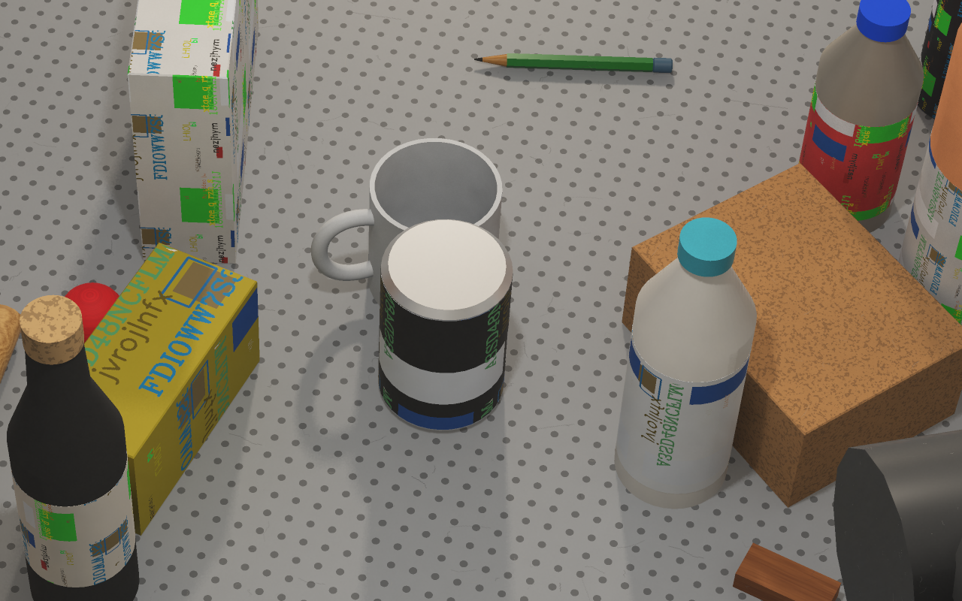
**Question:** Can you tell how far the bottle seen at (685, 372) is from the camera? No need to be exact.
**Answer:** 141 centimetres

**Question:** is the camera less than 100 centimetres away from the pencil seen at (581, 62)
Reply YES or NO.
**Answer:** NO

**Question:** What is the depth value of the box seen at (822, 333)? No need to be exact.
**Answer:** 151 centimetres

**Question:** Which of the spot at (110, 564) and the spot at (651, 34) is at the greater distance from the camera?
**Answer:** the spot at (651, 34)

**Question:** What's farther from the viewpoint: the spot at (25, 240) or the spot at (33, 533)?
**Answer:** the spot at (25, 240)

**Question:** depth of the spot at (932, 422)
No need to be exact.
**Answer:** 155 centimetres

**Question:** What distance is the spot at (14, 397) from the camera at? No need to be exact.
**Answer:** 154 centimetres

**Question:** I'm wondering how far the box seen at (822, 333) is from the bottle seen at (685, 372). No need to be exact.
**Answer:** 13 centimetres

